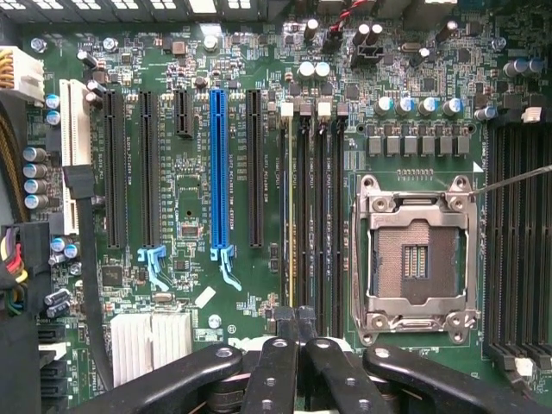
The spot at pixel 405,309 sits 7.9 inches from the camera.
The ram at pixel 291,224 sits 7.9 inches from the camera.
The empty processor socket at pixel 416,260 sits 8.0 inches from the camera.
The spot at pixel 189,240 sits 8.0 inches from the camera.
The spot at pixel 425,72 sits 7.9 inches from the camera.
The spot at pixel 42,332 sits 7.8 inches from the camera.
